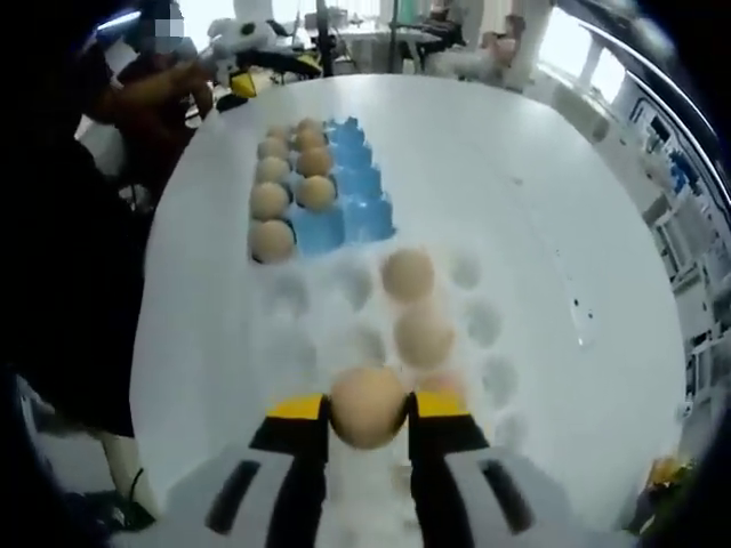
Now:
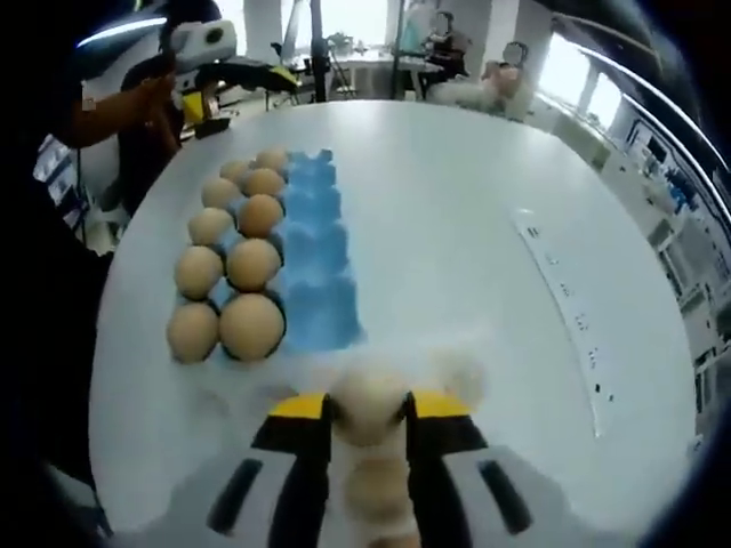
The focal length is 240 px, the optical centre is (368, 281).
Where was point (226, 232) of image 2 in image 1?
[289, 174]
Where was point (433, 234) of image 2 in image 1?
[440, 179]
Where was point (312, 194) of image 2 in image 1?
[349, 149]
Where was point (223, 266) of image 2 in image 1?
[290, 196]
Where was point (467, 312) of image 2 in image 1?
[467, 231]
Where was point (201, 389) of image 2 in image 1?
[278, 281]
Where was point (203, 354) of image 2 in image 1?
[282, 253]
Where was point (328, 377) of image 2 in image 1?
[379, 258]
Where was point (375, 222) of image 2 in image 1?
[396, 170]
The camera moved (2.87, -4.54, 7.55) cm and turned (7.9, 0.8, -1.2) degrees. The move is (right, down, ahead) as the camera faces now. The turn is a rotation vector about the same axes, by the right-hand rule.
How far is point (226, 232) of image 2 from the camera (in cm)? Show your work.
Match in image 1: (289, 174)
Lens distortion: too large to triangulate
Depth by eye: about 17.1 cm
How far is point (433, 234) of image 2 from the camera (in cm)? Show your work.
Match in image 1: (440, 179)
Lens distortion: too large to triangulate
Depth by eye: about 22.9 cm
